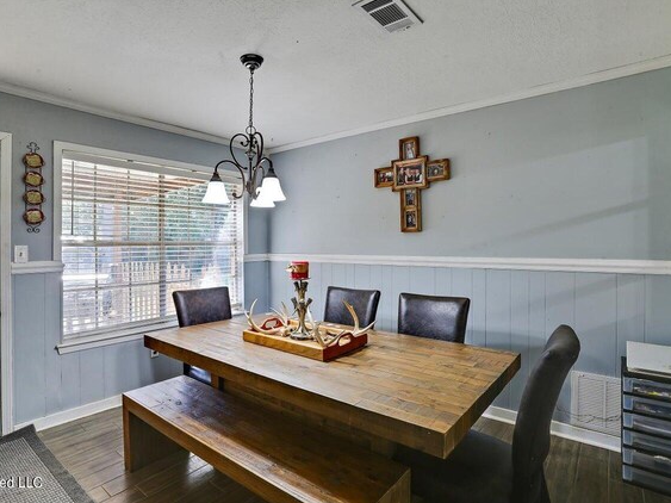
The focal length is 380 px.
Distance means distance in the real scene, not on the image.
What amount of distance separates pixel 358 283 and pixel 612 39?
248 centimetres

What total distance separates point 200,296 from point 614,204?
2934 millimetres

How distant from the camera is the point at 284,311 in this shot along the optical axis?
238cm

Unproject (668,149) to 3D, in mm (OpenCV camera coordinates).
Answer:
(1995, -613, 2372)

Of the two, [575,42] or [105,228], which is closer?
[575,42]

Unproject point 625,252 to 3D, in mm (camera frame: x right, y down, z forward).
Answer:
(1820, 4, 2475)

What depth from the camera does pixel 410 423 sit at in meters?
1.24

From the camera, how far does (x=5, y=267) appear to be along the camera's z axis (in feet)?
8.23

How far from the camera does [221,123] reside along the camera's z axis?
3.41 metres

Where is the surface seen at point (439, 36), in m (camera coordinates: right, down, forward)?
(0.55, -1.15, 2.06)

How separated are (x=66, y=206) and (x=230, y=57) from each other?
68.7 inches

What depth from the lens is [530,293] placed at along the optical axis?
2782mm

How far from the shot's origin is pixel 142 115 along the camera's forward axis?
3.13 metres

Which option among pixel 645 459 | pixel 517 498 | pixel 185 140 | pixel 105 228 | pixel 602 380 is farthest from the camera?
pixel 185 140

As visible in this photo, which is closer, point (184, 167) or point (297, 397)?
point (297, 397)

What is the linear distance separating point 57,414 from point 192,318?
120 cm

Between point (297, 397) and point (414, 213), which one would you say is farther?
point (414, 213)

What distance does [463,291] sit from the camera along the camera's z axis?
10.1 feet

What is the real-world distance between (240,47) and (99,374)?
8.75ft

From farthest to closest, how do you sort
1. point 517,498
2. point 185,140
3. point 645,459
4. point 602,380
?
point 185,140 → point 602,380 → point 645,459 → point 517,498

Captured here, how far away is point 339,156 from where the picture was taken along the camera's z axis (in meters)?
3.80

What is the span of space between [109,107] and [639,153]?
3.75 m

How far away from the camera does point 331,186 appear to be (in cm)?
385
